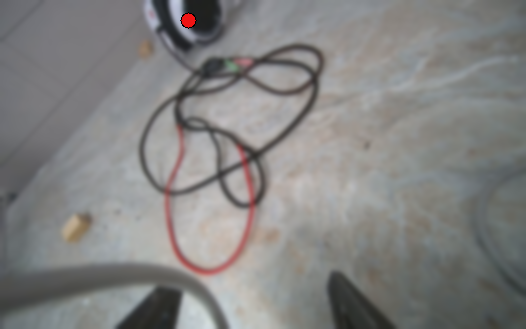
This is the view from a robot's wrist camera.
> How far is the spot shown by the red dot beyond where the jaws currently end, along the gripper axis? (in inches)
13.1
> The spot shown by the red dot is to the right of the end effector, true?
no
